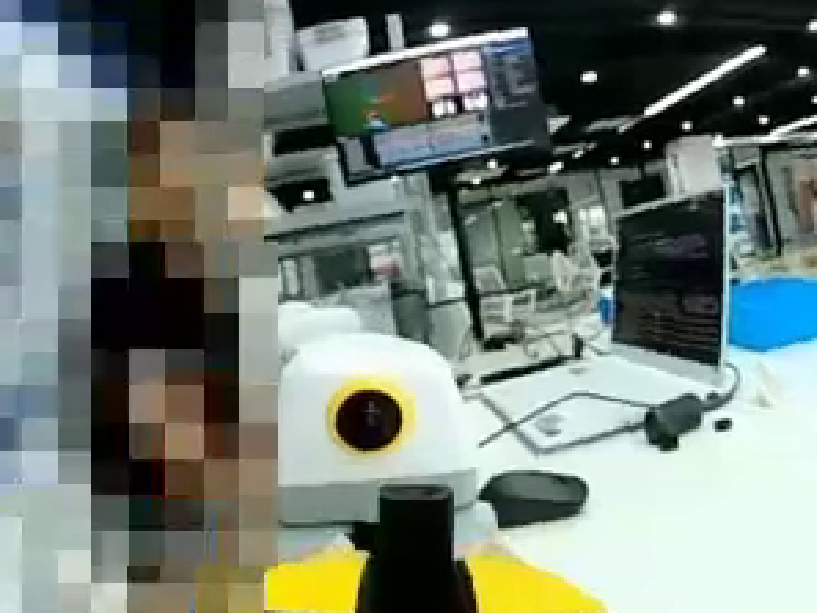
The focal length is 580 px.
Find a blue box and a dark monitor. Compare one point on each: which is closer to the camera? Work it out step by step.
Blue box: at (774, 314), depth ≈ 84.9 cm
Dark monitor: at (444, 103), depth ≈ 157.0 cm
Compare the depths: 84.9 < 157.0
Closer: blue box
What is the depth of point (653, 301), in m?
0.82
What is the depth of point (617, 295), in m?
0.94
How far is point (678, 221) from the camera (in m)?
0.76
